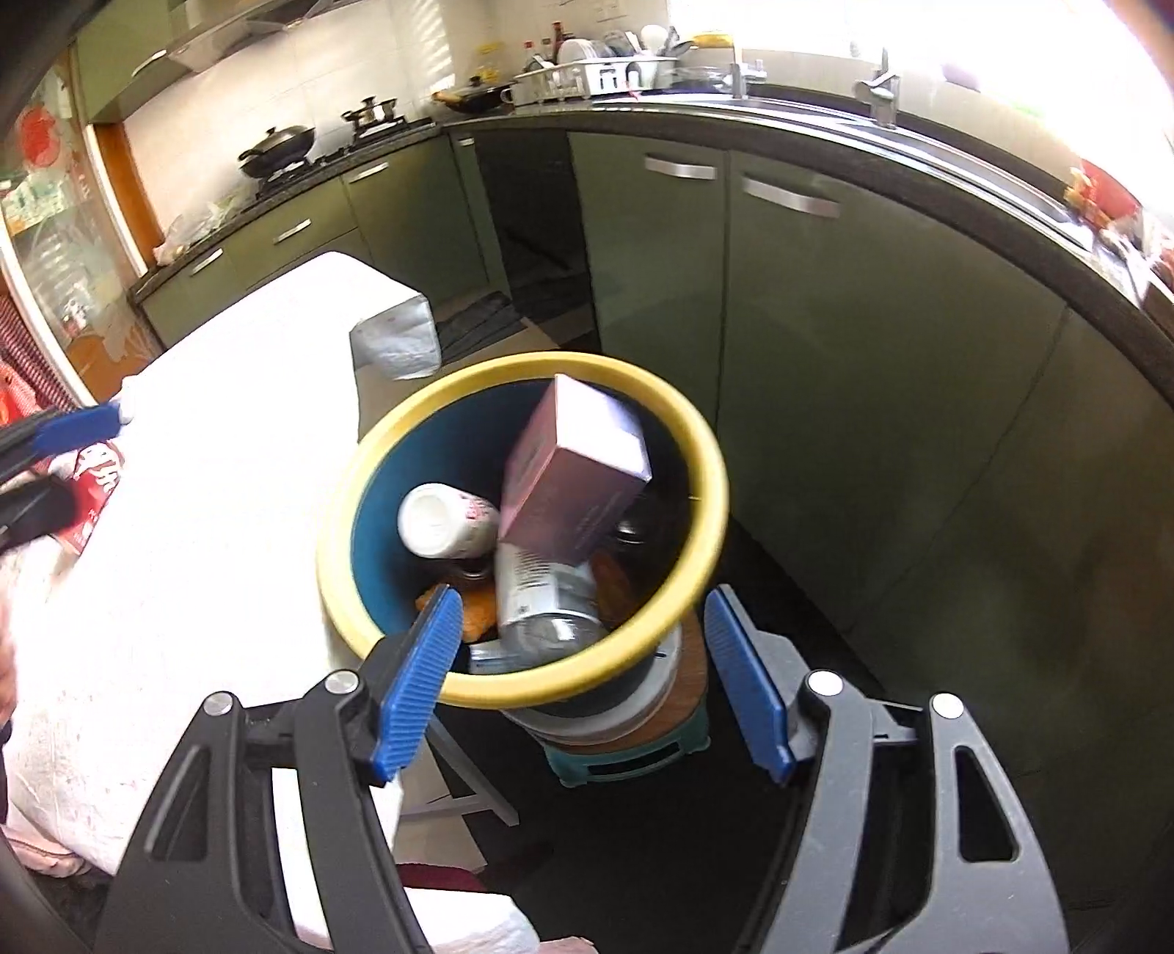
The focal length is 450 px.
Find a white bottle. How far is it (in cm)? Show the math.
Pixel: (442, 521)
Opposite edges: (448, 485), (448, 558)
Apparent size = 558 - 485 = 73 px
Real size: about 4.5 cm
Distance from the camera = focal length * real size / apparent size = 450 * 4.5 / 73 = 27.7 cm
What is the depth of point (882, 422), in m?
0.416
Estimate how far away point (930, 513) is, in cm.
39.8
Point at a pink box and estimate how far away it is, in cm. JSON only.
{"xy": [577, 465], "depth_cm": 22.6}
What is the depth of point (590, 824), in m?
0.605
